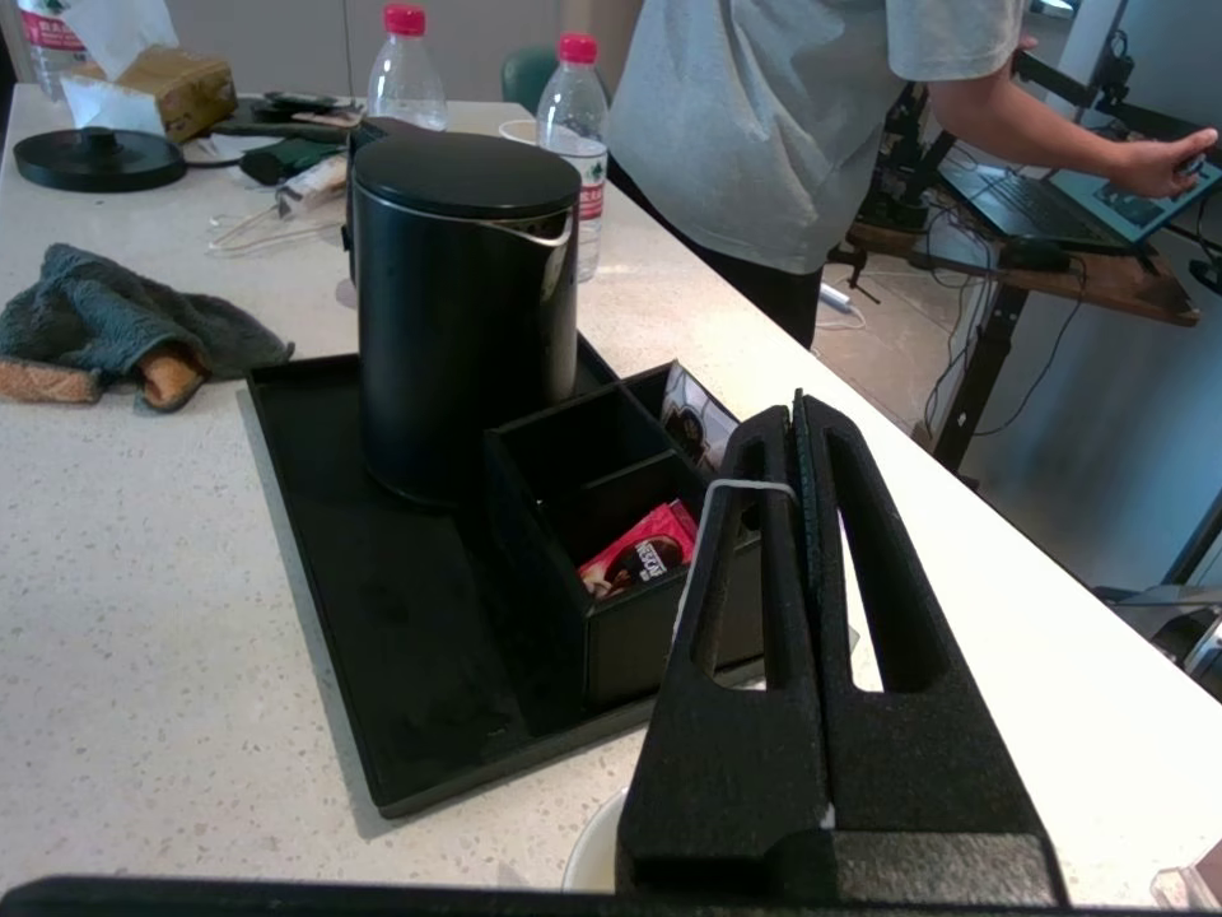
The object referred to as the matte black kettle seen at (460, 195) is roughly 21.0cm long.
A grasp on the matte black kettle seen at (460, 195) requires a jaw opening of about 11.6cm.
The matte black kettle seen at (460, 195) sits 40.7cm from the camera.
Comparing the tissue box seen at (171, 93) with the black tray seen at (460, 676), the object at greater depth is the tissue box.
